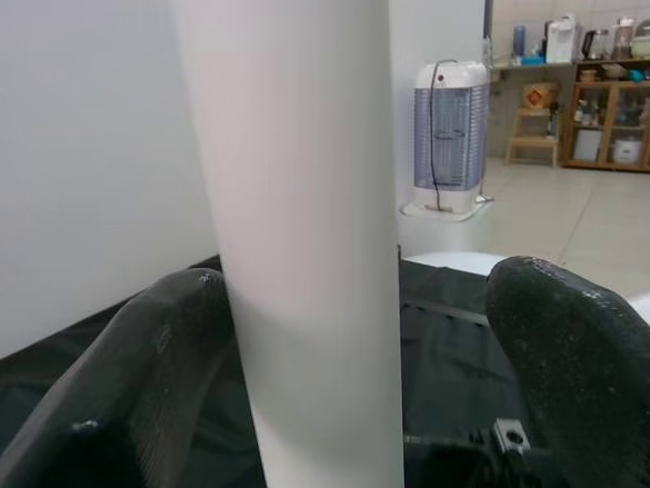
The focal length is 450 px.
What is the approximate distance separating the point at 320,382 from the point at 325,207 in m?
0.035

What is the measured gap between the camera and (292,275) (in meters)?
0.081

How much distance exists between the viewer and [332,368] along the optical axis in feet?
0.285

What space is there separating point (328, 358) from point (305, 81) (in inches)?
1.96

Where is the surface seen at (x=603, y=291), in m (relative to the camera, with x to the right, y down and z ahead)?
(0.047, 0.008, 0.076)

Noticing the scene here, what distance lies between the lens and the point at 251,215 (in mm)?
79

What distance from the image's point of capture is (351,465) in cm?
9.4

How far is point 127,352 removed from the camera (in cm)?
6.2

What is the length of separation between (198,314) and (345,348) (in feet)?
0.093

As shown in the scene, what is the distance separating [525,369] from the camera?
3.63 inches

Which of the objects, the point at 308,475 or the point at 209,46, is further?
the point at 308,475

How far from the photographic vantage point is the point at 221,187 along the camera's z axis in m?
0.081

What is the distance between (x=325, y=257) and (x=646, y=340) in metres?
0.050

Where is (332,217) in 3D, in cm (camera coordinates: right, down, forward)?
(0.1, -0.5, 7.8)

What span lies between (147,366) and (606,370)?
6.6cm

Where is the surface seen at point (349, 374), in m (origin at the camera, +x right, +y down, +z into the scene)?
(0.005, 0.025, 0.088)

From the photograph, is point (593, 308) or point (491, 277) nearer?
point (593, 308)

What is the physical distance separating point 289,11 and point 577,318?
65mm

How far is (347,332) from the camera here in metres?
0.085

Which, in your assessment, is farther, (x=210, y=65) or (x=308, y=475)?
(x=308, y=475)

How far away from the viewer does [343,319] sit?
8.4 centimetres
